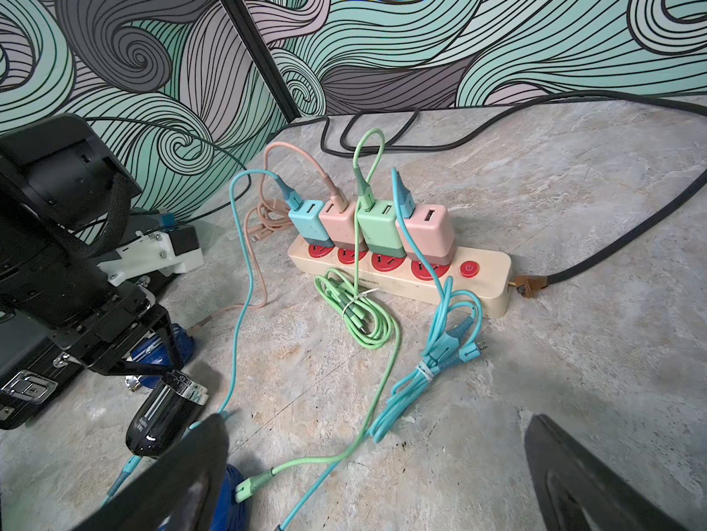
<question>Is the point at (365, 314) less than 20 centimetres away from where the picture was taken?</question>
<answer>No</answer>
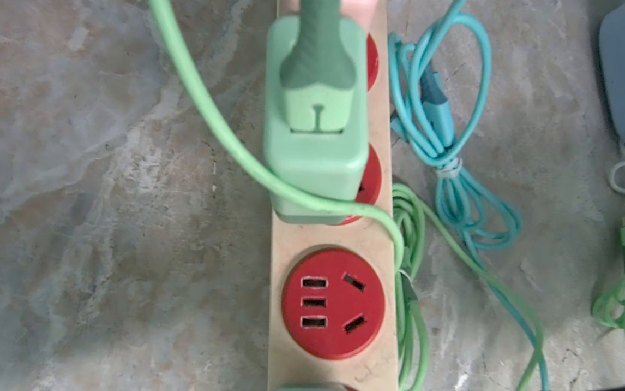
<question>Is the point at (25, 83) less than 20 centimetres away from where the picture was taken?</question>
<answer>Yes</answer>
